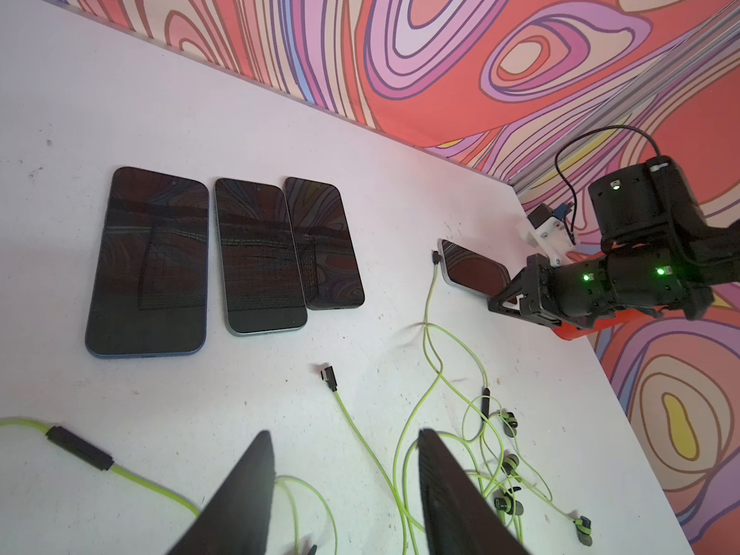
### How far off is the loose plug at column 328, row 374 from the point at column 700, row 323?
Roughly 0.630 meters in a straight line.

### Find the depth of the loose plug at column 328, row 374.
The loose plug at column 328, row 374 sits about 0.272 meters away.

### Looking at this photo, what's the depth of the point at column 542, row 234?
That's 0.436 meters.

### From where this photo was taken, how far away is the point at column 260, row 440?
I'd say 0.086 meters.

